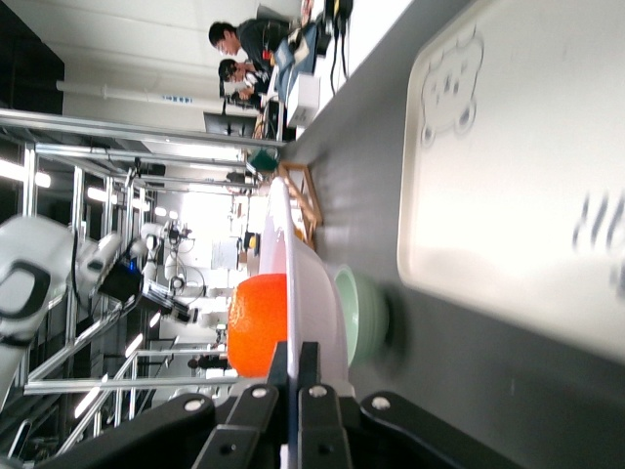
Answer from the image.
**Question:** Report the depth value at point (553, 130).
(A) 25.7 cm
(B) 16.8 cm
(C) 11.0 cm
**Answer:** A

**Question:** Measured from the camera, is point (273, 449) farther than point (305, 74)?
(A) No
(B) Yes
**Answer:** A

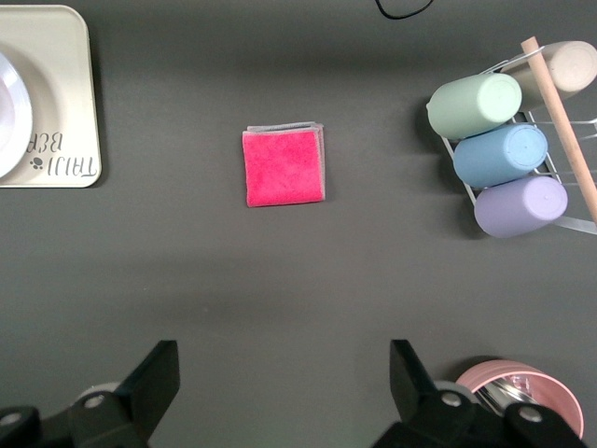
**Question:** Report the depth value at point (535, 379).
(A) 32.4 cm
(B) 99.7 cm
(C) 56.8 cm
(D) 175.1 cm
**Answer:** C

